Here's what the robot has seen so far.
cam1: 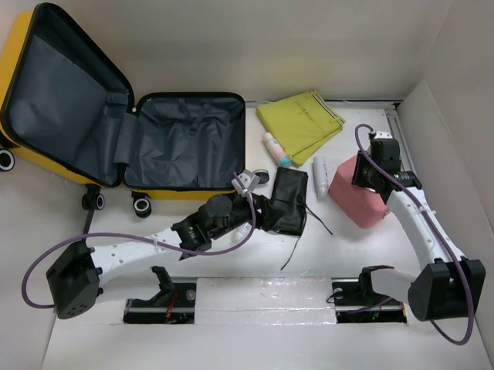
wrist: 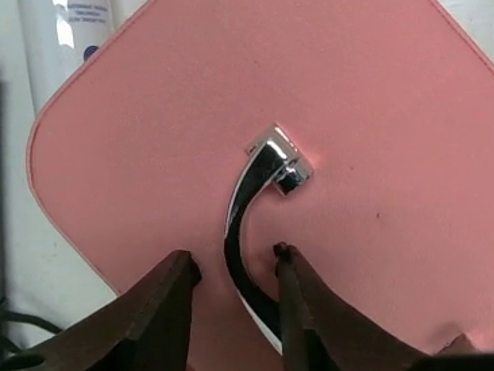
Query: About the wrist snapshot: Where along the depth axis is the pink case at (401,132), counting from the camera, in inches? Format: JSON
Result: {"estimate_in": 6}
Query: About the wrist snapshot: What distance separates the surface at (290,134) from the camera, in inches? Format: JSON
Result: {"estimate_in": 6}
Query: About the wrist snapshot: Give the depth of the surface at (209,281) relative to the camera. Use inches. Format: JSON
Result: {"estimate_in": 6}
